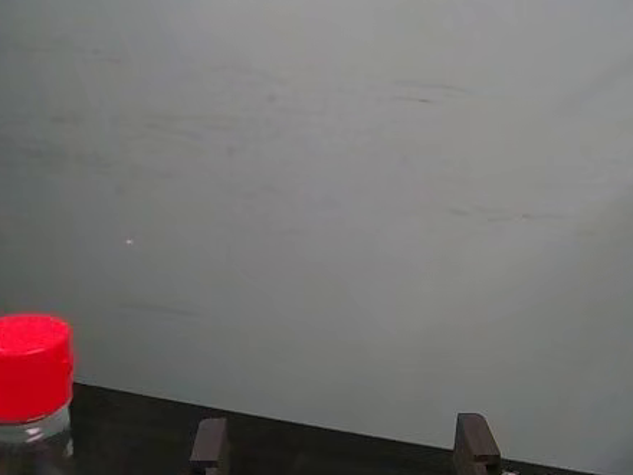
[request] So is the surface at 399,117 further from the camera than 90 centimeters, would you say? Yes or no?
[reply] No.
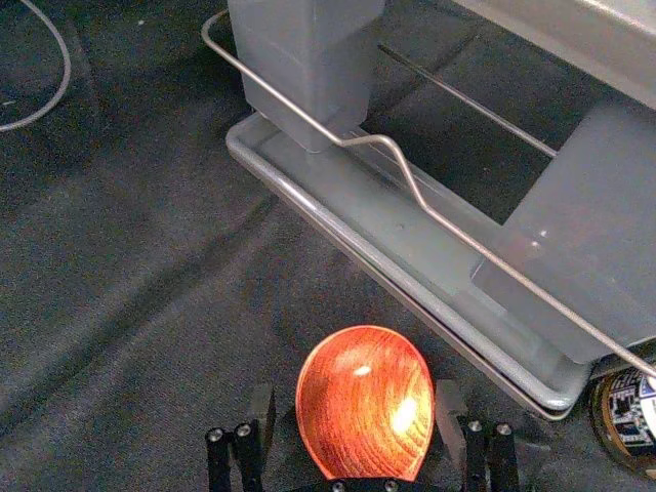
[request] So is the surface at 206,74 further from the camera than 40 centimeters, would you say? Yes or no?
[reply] No.
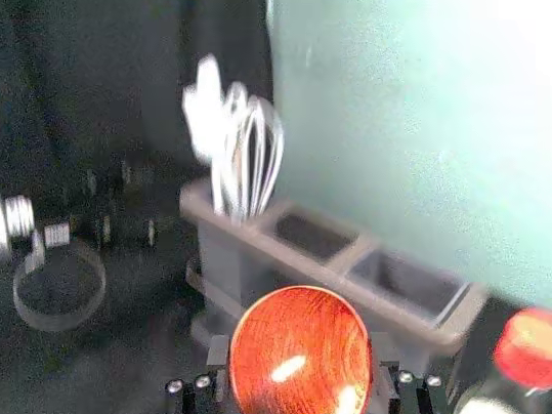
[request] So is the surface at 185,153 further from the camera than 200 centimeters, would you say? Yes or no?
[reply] No.
